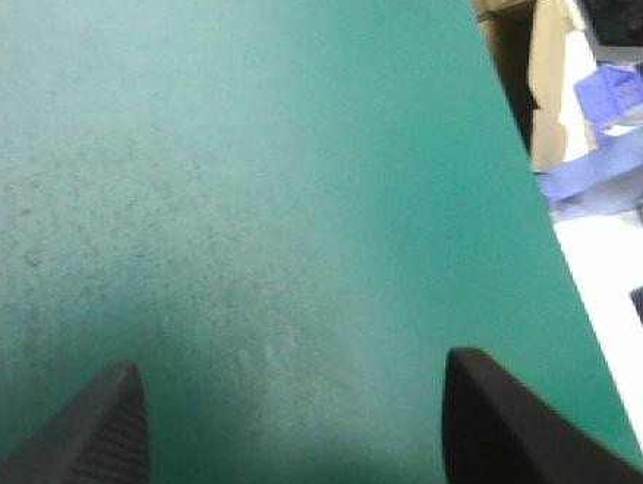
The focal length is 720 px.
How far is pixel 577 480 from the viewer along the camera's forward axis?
81 mm

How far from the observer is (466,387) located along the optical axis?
106 mm

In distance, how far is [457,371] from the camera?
0.364ft

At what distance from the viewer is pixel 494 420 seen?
0.10 meters

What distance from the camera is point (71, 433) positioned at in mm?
91

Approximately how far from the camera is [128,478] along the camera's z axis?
0.11m

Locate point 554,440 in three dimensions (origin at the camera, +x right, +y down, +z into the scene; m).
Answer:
(0.028, 0.024, 0.089)

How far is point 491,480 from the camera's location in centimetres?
9.9

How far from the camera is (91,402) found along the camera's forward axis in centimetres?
9.9

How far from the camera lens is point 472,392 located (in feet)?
0.34
